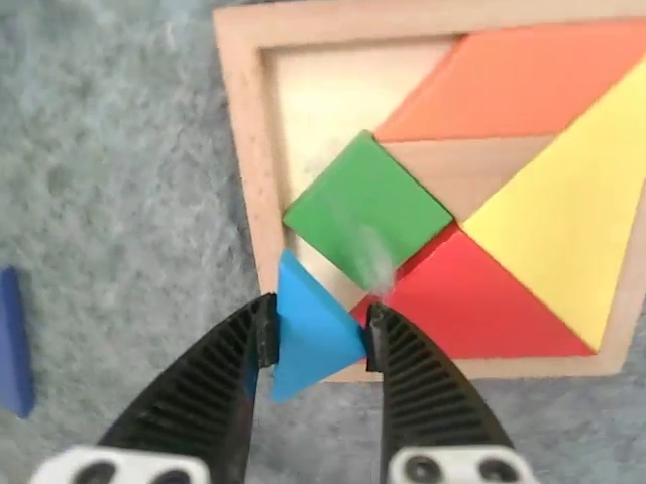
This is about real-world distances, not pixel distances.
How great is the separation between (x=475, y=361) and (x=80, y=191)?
5.64 inches

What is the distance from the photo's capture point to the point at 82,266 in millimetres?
155

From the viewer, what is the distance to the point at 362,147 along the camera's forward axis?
127 millimetres

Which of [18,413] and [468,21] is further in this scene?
[18,413]

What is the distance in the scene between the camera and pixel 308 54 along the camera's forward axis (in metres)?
0.123

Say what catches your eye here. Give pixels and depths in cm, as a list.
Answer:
- red triangle (474,308): 15.2 cm
- square wooden tray (243,132): 12.8 cm
- yellow triangle (575,223): 13.7 cm
- small blue triangle (308,338): 12.5 cm
- green square (365,212): 13.6 cm

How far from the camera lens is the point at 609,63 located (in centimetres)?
11.7

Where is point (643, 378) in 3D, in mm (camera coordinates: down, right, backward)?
(55, 126, -177)

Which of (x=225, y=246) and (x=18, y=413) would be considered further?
(x=18, y=413)

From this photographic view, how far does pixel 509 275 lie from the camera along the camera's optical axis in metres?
0.145

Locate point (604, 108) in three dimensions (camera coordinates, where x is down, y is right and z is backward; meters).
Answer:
(-0.034, 0.076, -0.122)

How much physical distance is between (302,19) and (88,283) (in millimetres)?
112

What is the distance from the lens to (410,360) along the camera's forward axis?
10.2 centimetres

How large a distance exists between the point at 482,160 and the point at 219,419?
95 millimetres

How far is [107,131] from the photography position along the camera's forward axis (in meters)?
0.134

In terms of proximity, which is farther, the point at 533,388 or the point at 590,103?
the point at 533,388

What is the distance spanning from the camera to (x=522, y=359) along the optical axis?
0.530 feet
